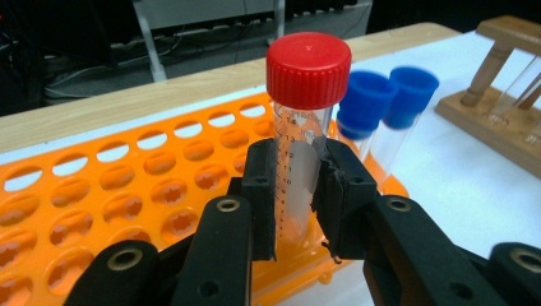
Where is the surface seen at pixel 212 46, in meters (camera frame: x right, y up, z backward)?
(-0.371, 0.695, -1.797)

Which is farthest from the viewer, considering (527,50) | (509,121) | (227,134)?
(509,121)

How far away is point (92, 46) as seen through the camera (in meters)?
1.325

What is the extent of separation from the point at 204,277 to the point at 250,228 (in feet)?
0.058

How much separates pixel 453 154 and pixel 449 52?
0.213 meters

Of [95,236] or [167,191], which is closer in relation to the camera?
[95,236]

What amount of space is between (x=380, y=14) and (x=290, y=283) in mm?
1448

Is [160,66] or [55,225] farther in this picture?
[160,66]

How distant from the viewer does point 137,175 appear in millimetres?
149

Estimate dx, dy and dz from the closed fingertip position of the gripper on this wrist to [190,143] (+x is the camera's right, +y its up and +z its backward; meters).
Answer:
(-0.058, 0.012, -0.054)

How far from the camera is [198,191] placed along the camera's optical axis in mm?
141

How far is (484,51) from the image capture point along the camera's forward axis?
37.3 cm

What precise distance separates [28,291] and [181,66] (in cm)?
164.3

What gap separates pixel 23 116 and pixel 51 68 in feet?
5.556

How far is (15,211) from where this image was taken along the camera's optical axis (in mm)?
135

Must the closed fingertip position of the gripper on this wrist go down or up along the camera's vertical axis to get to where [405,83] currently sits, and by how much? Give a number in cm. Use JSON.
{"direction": "up", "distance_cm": 3.1}

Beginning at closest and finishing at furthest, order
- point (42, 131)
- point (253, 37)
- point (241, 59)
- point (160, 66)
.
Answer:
point (42, 131) → point (160, 66) → point (241, 59) → point (253, 37)

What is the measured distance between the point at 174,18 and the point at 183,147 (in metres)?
1.499

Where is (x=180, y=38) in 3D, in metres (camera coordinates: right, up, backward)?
(-0.588, 0.756, -1.821)

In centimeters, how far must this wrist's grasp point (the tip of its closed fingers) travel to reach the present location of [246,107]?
9.7

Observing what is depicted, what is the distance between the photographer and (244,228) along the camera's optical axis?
0.203 ft

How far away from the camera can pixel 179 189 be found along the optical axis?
145mm

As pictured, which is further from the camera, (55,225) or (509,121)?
(509,121)

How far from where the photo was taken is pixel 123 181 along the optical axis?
0.153 metres

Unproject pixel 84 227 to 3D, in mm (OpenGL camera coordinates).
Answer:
(-87, -35, -130)

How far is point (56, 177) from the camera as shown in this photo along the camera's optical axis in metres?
0.147

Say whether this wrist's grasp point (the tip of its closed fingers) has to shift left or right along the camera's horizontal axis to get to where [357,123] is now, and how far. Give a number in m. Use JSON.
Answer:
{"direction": "right", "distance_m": 0.018}
